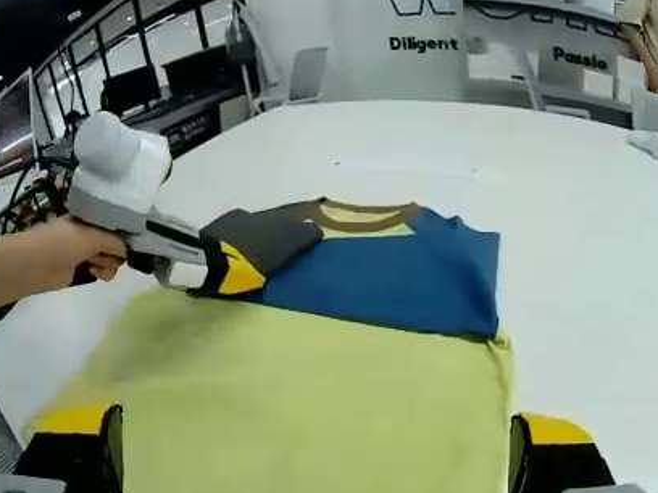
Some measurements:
<question>What's the depth to pixel (313, 152)? (Unit: mm) Format: JSON</question>
<answer>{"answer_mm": 653}</answer>
<question>If I'm looking through this camera, how far away is pixel (474, 395)? (Unit: mm) Format: JSON</question>
<answer>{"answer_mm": 198}</answer>
<question>I want to know how far pixel (331, 39) is from the camera. (Unit: mm) Format: JSON</question>
<answer>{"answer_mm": 2246}</answer>
<question>does pixel (547, 268) sit further than 700mm away from the lens
Format: JSON</question>
<answer>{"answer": false}</answer>
<question>Which is closer to where the photo was taken from, pixel (33, 113) or pixel (420, 91)? Format: JSON</question>
<answer>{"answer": "pixel (33, 113)"}</answer>
<question>I want to know how far pixel (420, 91) is from pixel (547, 268). (Unit: mm) Format: JSON</question>
<answer>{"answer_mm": 2507}</answer>
